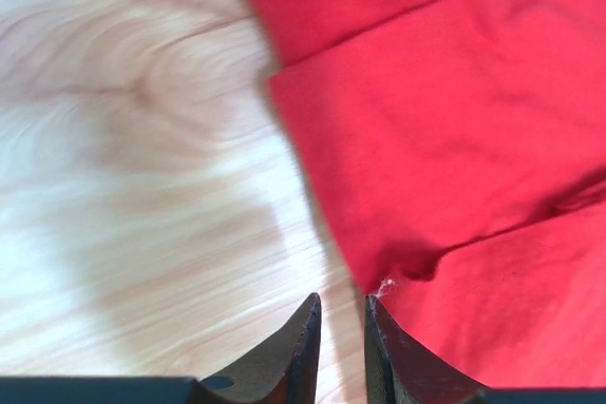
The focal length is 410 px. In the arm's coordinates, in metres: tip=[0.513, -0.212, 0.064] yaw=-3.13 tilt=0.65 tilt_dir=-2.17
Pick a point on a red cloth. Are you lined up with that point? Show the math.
Red cloth: pixel (475, 132)
Going straight down, the gripper lands at: (302, 264)
Error right in the image ~ 0.083 m
Error up in the image ~ 0.057 m
Image right, in the arm's axes = (cos(yaw), sin(yaw)) = (cos(-3.13), sin(-3.13)) = (-1.000, -0.012)
Image up, in the arm's axes = (-sin(yaw), cos(yaw)) = (0.012, -1.000)
Move = error right * image right + error up * image up = 0.083 * (-1.000, -0.012) + 0.057 * (0.012, -1.000) = (-0.082, -0.058) m
New position = tip + move = (0.513, -0.212) + (-0.082, -0.058) = (0.431, -0.270) m
Distance to move = sqrt((-0.082)**2 + (-0.058)**2) = 0.100 m
Lined up (within 0.02 m)? 0.100 >= 0.02, so no
